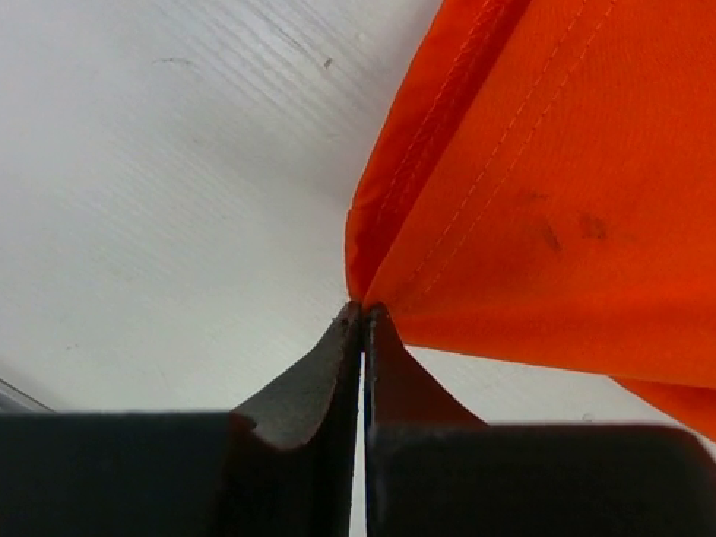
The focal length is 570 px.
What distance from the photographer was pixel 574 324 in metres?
0.179

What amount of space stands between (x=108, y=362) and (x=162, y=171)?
8.6cm

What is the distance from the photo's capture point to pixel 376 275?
0.180m

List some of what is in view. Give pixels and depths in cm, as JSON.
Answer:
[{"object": "t-shirt", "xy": [615, 143], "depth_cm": 15.5}]

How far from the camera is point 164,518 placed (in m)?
0.032

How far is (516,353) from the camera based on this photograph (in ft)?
0.613

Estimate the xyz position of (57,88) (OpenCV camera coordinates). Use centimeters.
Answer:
(-9.1, -5.5, 17.6)

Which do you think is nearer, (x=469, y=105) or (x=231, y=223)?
(x=469, y=105)

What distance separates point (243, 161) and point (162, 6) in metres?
0.048

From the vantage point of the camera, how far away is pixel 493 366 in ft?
0.657

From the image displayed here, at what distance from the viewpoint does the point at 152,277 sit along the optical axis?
204 mm

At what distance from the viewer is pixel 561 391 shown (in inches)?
7.91

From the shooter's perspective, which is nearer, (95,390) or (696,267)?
(696,267)

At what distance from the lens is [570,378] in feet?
0.650

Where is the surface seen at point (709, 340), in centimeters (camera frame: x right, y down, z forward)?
(10.9, 2.2, 17.0)

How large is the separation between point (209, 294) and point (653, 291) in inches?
5.78

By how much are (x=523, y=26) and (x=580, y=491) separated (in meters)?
0.141
